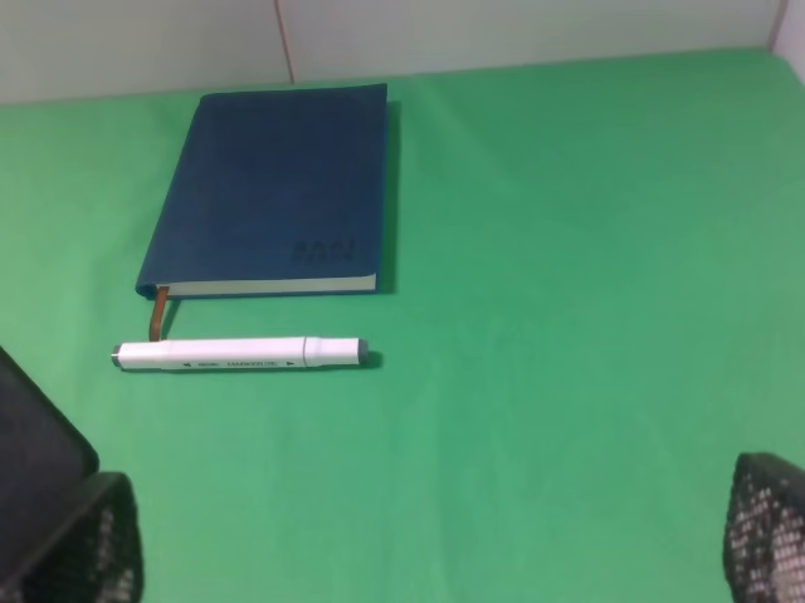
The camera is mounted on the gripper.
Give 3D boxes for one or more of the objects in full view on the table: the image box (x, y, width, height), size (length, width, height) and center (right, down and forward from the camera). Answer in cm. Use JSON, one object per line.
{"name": "white marker pen", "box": [112, 337, 257, 34], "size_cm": [15.1, 1.5, 2.1], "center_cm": [-9.6, 3.4, 45.0]}

